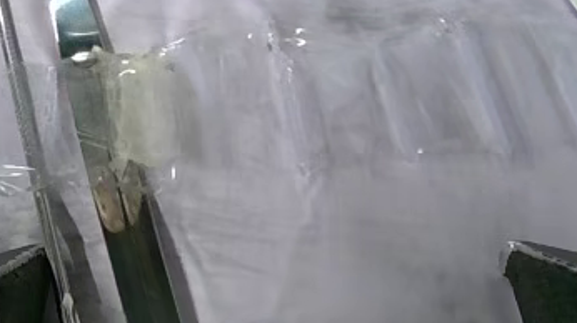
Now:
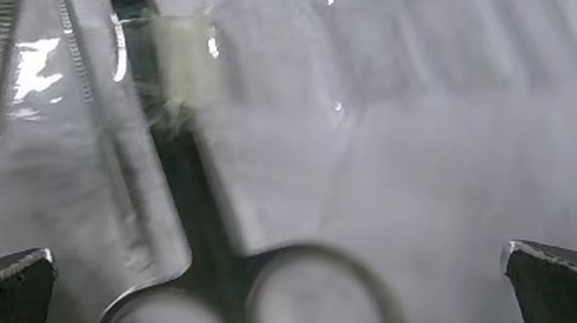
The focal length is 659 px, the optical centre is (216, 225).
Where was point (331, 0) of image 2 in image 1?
[301, 41]
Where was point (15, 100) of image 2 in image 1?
out of view
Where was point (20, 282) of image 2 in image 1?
on the gripper
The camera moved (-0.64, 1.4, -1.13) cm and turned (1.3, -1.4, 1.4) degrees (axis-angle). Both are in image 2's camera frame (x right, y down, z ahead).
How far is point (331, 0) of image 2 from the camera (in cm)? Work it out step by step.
Same point in image 1: (301, 41)
Lens distortion: small
Corrected for the turn = (301, 41) rotated by (-1.3, 1.4, -1.4) degrees = (313, 54)
Shift in y = 54 - 0 = 54 px
Pixels from centre = 54 - 225 = -171 px
Depth = (focal length * move down - pixels from centre * move ahead) / shift = (659 * 1.4 - (-171) * (-1.13)) / 54 = (922.6 - 193.23) / 54 = 729.37 / 54 = 13.5 cm
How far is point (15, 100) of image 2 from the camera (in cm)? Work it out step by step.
Same point in image 1: out of view, so can't triangulate
Estimated depth ~ 12.1 cm
